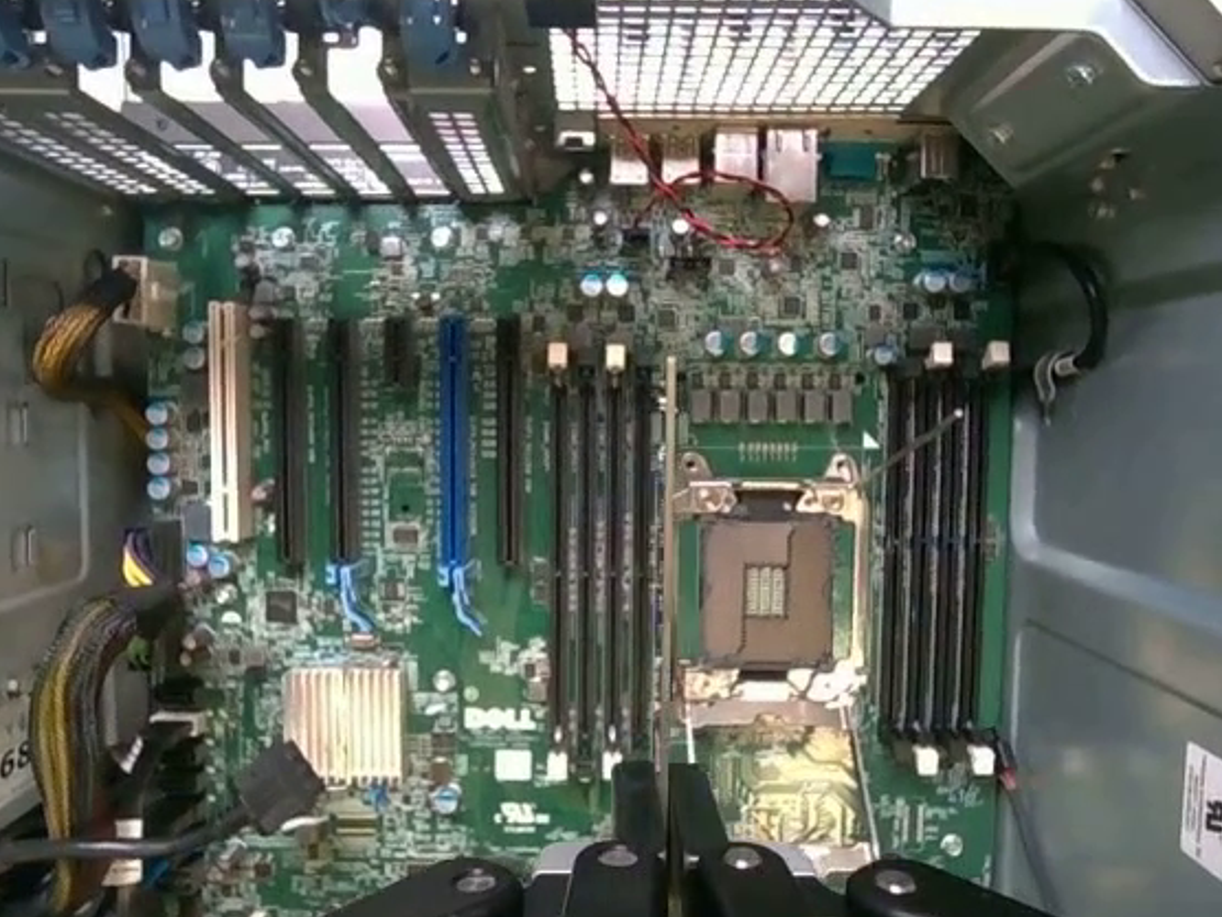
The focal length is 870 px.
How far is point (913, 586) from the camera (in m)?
0.325
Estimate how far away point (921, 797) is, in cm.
33.2
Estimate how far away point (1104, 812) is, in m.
0.265
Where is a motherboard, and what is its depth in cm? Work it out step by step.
Location: (546, 493)
Endpoints: (188, 579), (1005, 503)
Apparent size = √((1005 − 188)² + (579 − 503)²) = 821 px
Actual size ≈ 30.4 cm
Depth = focal length × actual size / apparent size = 870 × 30.4 / 821 = 32.2 cm
